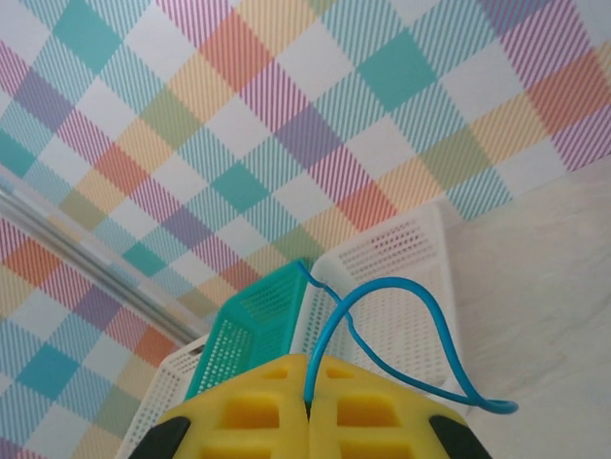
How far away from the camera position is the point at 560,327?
453 millimetres

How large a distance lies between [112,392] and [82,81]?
65.9cm

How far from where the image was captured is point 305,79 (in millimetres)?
593

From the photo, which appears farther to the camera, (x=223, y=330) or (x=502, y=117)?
(x=223, y=330)

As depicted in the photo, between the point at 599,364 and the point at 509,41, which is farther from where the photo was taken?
the point at 509,41

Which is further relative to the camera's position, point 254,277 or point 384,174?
point 254,277

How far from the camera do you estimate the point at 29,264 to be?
841 mm

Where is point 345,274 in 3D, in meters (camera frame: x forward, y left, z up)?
(0.736, -0.076, -0.087)

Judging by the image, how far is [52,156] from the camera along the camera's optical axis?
0.764 m

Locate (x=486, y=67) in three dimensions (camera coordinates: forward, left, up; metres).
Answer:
(0.543, -0.257, 0.230)

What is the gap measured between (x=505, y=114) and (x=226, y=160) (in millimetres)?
468

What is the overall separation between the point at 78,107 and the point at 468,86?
0.668 meters

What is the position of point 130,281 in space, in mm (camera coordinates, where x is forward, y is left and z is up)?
(966, 447, -133)

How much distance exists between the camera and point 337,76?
22.93 inches

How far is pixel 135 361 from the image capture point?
92.6 centimetres

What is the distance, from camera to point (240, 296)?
881 millimetres

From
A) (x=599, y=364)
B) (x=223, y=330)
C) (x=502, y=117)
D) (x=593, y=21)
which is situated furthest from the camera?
(x=223, y=330)

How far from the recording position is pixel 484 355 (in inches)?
19.35

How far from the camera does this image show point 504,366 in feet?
1.526

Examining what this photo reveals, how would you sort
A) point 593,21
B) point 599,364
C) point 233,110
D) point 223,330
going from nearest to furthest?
1. point 599,364
2. point 593,21
3. point 233,110
4. point 223,330

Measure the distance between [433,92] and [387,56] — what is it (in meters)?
0.089

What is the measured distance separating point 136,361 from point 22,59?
2.233 feet

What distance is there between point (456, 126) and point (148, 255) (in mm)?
712
